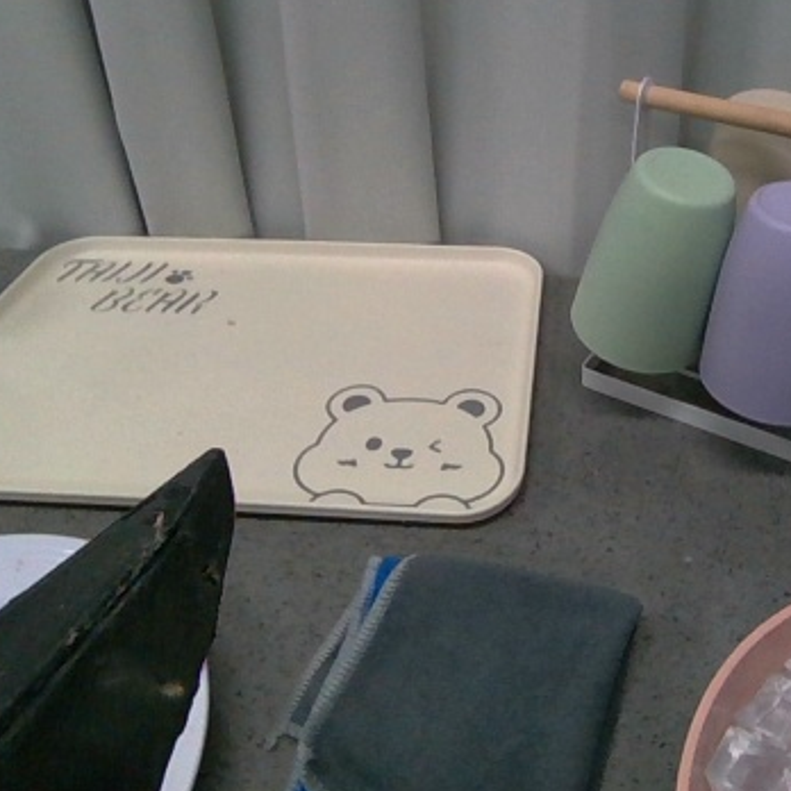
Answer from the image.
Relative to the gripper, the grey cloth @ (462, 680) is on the left.
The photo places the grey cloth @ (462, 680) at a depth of 37.2 centimetres.
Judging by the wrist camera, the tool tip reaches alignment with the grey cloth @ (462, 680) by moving down.
